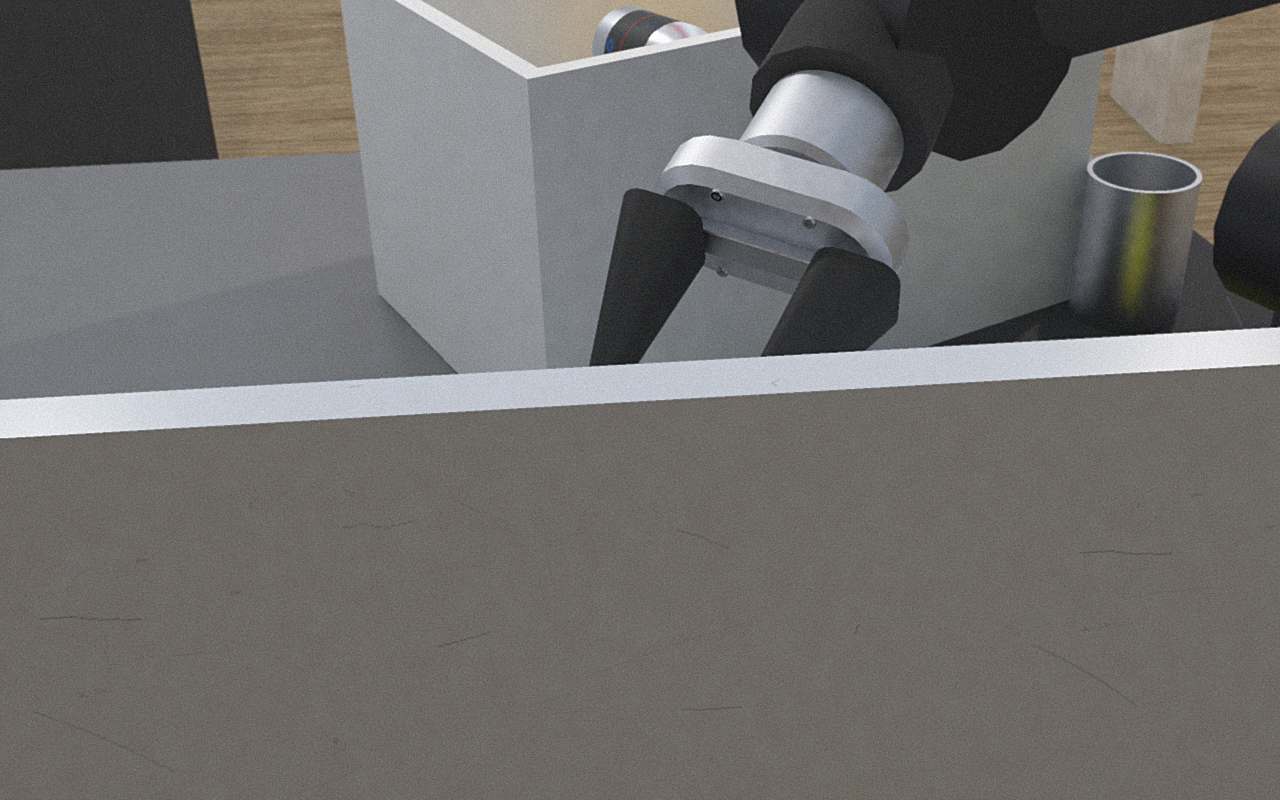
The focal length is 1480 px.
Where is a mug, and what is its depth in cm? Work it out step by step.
Position in the image: (1133, 242)
Endpoints: (1078, 233), (1188, 252)
Apparent span = sqrt((1188 - 1078)^2 + (252 - 233)^2) = 112 px
True span ≈ 6.6 cm
Distance from the camera = focal length * true span / apparent span = 1480 * 6.6 / 112 = 87.2 cm
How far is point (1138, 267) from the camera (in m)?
0.898
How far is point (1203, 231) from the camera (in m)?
3.297
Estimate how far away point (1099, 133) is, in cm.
383.7
